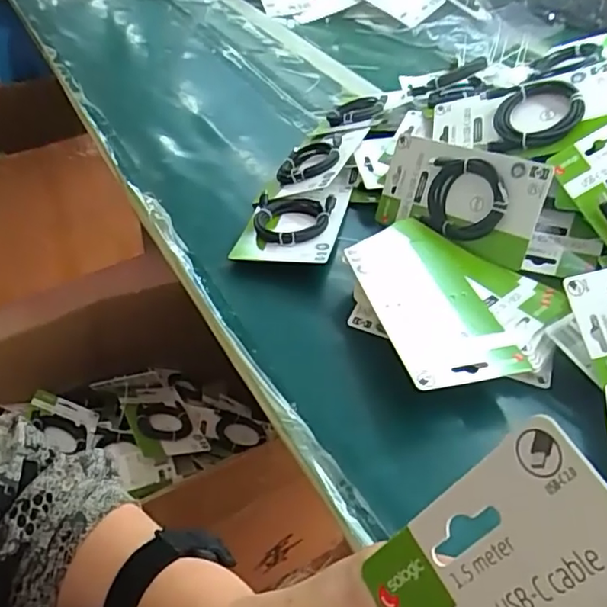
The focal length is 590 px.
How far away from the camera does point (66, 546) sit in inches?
11.55

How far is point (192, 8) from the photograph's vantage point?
1211mm

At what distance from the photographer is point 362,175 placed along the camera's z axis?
27.79 inches

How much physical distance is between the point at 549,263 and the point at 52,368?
767mm

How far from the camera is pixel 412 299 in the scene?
52.0 centimetres

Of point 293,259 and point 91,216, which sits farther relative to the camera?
point 91,216

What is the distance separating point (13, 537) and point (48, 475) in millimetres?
34

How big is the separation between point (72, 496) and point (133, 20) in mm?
1155

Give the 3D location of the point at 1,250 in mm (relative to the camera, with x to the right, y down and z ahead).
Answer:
(-819, -144, 1589)

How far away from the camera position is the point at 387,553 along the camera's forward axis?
0.691 feet

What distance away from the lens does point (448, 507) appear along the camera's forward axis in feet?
0.627

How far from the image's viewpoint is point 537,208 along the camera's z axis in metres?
0.554

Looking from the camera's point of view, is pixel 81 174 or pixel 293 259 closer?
pixel 293 259

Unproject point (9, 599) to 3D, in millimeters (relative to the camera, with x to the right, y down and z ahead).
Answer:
(-150, 151, 298)

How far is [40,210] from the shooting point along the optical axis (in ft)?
5.006

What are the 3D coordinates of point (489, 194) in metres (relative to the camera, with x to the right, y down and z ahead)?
(0.184, -0.108, 0.579)

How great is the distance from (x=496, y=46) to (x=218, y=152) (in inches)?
25.71

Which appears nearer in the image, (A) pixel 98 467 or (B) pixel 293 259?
(A) pixel 98 467

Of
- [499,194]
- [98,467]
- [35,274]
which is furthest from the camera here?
[35,274]

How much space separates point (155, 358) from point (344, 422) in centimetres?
56.1

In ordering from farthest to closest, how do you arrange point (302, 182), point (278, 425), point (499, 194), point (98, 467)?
point (302, 182) > point (499, 194) > point (278, 425) > point (98, 467)

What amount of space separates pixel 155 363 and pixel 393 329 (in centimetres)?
58.3

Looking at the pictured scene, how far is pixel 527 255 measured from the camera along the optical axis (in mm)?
563
